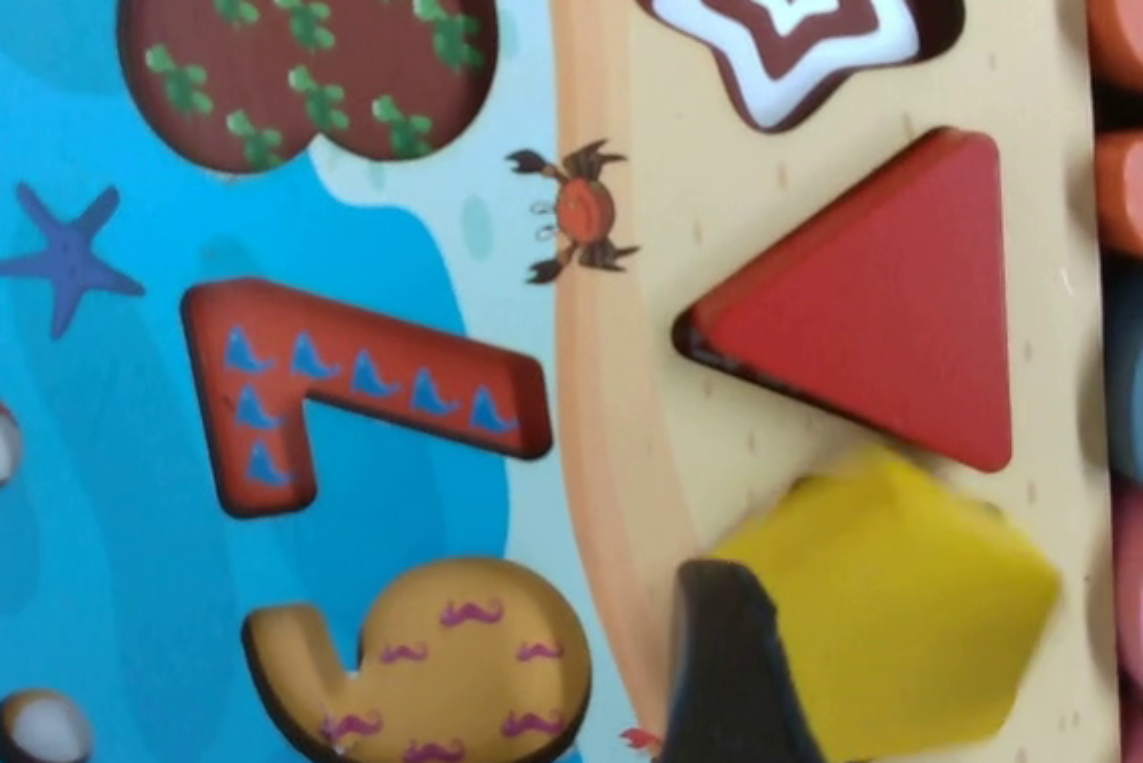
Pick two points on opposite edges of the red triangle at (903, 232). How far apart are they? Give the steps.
True size ~ 3.0 cm
Edges: (835, 410), (944, 128)
Size in pixels = sqrt((944 - 835)**2 + (410 - 128)**2) = 302 px
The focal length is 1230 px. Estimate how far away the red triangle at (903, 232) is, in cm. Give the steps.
Distance from the camera = focal length * true size / size in pixels = 1230 * 3.0 / 302 = 12.2 cm
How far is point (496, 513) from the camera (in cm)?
13.2
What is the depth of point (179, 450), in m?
0.131
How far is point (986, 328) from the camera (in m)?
0.121
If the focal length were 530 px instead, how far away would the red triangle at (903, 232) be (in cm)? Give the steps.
Distance from the camera = focal length * true size / size in pixels = 530 * 3.0 / 302 = 5.3 cm
